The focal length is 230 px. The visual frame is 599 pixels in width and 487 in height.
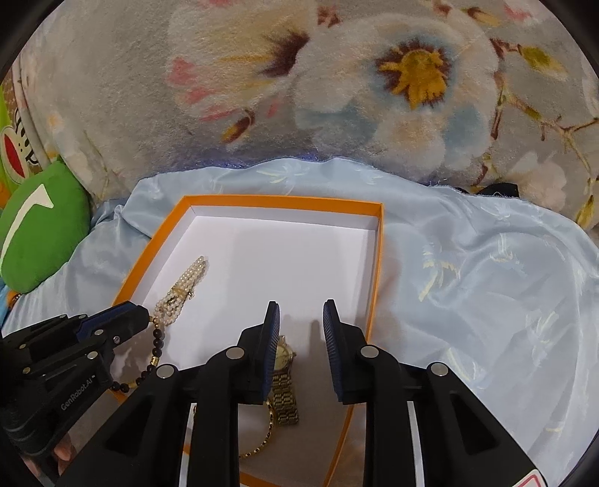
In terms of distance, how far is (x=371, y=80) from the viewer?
0.16 meters

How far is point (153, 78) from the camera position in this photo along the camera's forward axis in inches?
6.73

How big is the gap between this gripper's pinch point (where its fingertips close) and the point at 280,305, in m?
0.04

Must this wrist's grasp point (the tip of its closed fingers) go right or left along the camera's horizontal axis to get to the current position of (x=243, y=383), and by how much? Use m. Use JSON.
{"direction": "left", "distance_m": 0.020}

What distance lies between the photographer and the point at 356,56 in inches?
5.68

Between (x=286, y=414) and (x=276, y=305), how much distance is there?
0.07 meters

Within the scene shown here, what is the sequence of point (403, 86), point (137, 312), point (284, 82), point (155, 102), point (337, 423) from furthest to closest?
point (155, 102)
point (284, 82)
point (403, 86)
point (137, 312)
point (337, 423)

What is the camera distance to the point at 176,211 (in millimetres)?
222

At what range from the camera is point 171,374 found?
0.197 feet

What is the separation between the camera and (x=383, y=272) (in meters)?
0.17

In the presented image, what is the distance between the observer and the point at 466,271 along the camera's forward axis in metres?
0.15

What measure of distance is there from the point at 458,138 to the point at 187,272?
305 mm

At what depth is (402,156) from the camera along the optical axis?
217 mm

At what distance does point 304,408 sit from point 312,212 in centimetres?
15.2

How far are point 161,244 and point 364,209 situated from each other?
0.647 ft

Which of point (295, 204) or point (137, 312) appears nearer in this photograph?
point (137, 312)

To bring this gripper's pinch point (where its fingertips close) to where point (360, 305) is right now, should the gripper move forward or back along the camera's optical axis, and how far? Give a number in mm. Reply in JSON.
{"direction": "forward", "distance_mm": 25}

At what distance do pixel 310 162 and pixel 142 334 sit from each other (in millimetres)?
230

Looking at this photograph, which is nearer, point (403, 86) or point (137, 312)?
point (137, 312)

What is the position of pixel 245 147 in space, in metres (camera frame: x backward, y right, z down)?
(-0.249, -0.065, -0.124)

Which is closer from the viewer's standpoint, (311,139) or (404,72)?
(404,72)

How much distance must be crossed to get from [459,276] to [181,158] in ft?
1.16

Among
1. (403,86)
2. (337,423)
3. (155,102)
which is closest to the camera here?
(337,423)

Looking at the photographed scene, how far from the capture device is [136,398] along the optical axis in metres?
0.05

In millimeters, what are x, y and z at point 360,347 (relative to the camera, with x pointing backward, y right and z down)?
(-79, 22, 36)

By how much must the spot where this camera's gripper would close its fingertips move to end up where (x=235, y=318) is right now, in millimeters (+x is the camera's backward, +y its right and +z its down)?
(-35, -50, 14)

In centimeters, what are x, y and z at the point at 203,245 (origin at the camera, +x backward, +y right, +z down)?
(-21.6, -9.6, -0.6)
